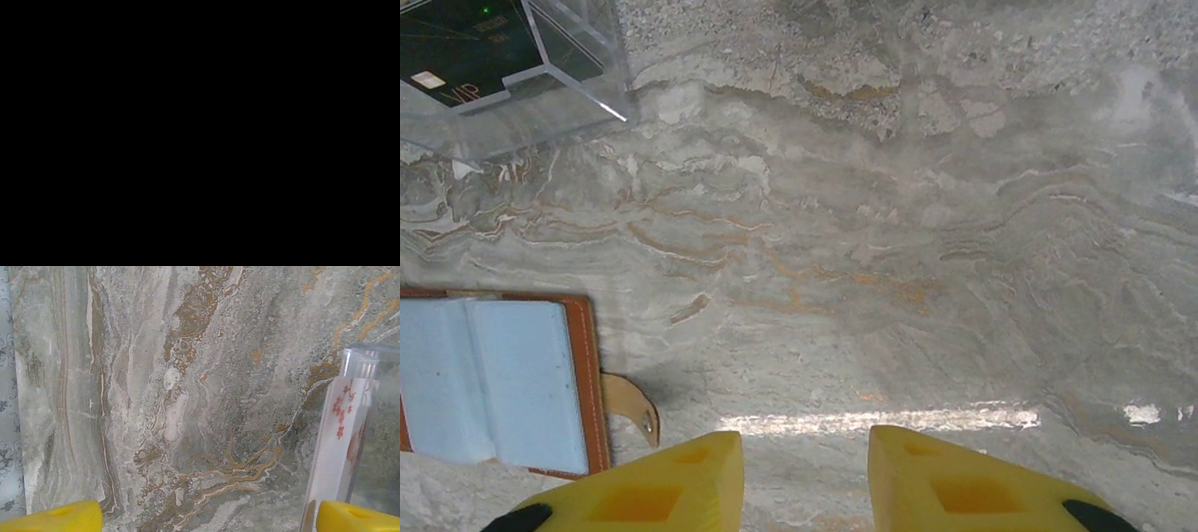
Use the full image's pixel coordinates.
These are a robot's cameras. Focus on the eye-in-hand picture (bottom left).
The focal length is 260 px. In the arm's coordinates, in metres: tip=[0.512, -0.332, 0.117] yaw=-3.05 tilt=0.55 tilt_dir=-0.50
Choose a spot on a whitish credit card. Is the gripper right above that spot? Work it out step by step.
Whitish credit card: pixel (335, 437)
Spot straight below the gripper: (270, 452)
Error right in the image ~ 0.039 m
Error up in the image ~ 0.028 m
Image right, in the arm's axes = (cos(yaw), sin(yaw)) = (cos(-3.05), sin(-3.05)) = (-0.996, -0.091)
Image up, in the arm's axes = (-sin(yaw), cos(yaw)) = (0.091, -0.996)
Move = error right * image right + error up * image up = 0.039 * (-0.996, -0.091) + 0.028 * (0.091, -0.996) = (-0.036, -0.031) m
Goal = tip + move = (0.512, -0.332) + (-0.036, -0.031) = (0.476, -0.363) m
Length of the move = sqrt((-0.036)**2 + (-0.031)**2) = 0.048 m
Lined up (within 0.02 m)? 0.048 >= 0.02, so no
